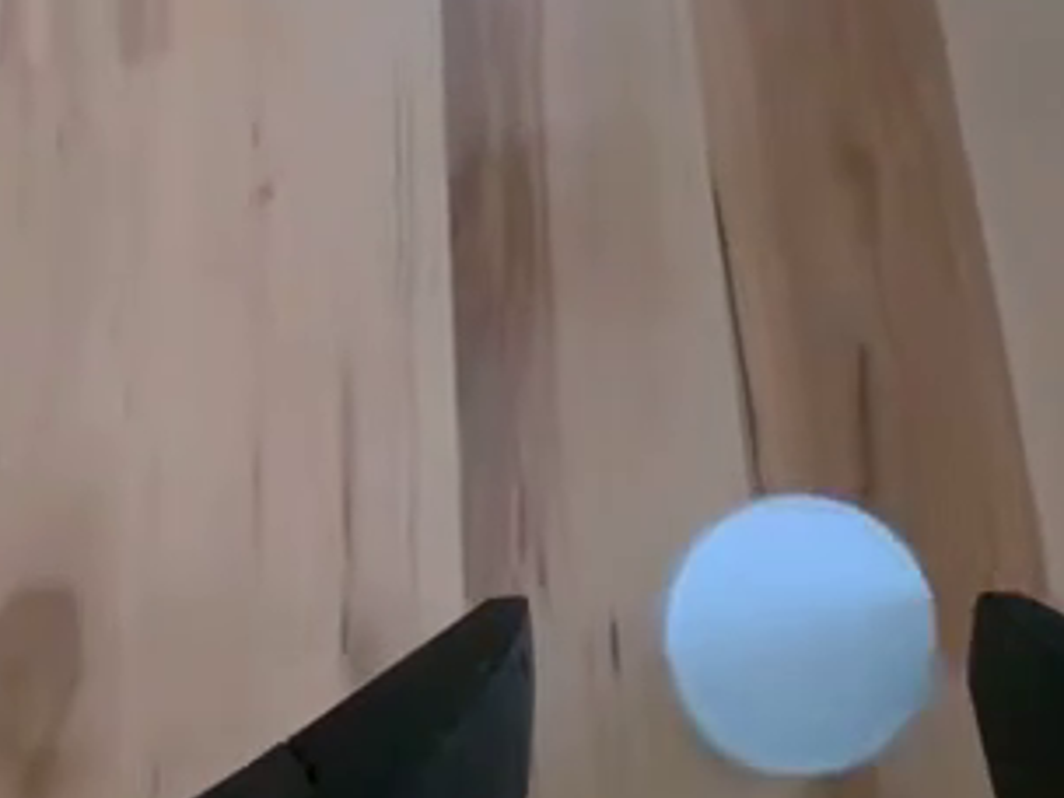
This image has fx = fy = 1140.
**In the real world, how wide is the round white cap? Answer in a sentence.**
I'd say 1.0 in.

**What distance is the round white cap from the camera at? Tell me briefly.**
4.2 in or so.

